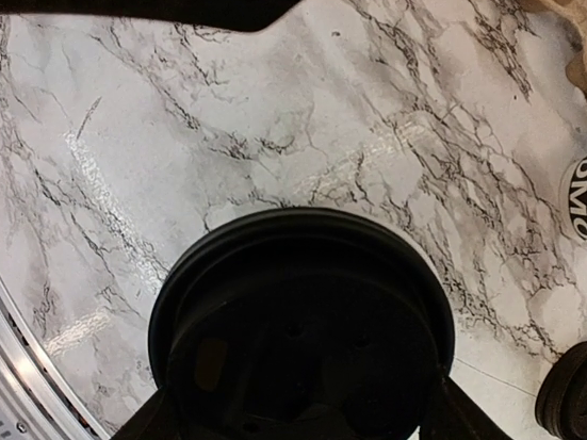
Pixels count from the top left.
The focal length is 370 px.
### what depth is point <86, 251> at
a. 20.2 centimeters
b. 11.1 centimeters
a.

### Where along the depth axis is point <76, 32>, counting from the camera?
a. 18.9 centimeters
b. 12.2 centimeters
a.

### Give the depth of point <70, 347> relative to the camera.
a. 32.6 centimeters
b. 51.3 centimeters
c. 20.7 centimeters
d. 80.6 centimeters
c.

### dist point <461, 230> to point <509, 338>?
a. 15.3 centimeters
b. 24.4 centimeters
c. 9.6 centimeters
c.

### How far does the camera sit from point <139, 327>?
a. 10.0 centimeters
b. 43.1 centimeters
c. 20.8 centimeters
c.

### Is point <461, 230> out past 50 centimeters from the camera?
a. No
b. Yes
a.

